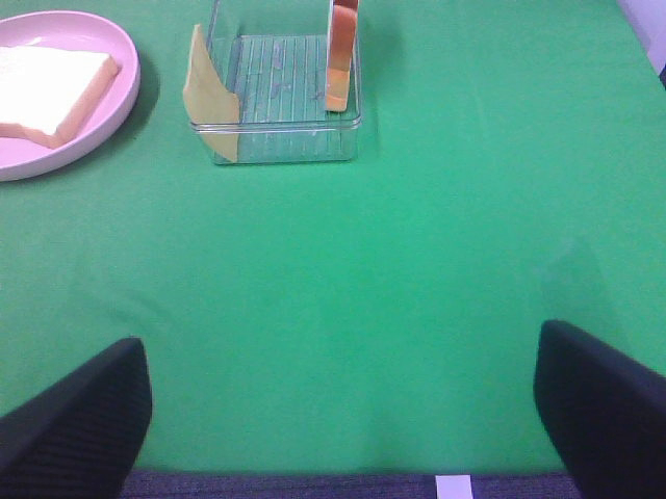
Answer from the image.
does point column 462, row 224 sit further than 96 centimetres away from the lens
Return a boolean. -> False
So how far away from us is point column 358, row 430 in this picture? -> 31.6 centimetres
What's the depth of point column 280, row 467 in this frame? -> 30.7 centimetres
Depth reading at point column 661, row 274? -> 36.8 centimetres
Give me the depth of point column 329, row 401. -> 32.6 centimetres
